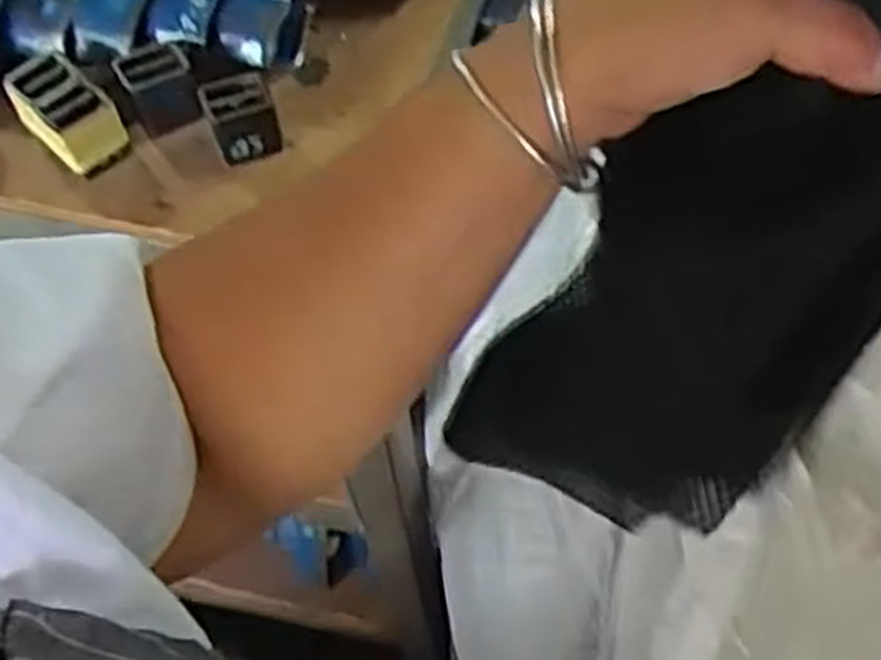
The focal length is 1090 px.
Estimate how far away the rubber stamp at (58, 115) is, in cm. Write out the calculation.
Endpoints: (17, 66), (116, 160)
Actual span ~ 6.3 cm
Apparent span = sqrt((116 - 17)**2 + (160 - 66)**2) = 137 px
Depth = focal length * actual span / apparent span = 1090 * 6.3 / 137 = 50.1 cm
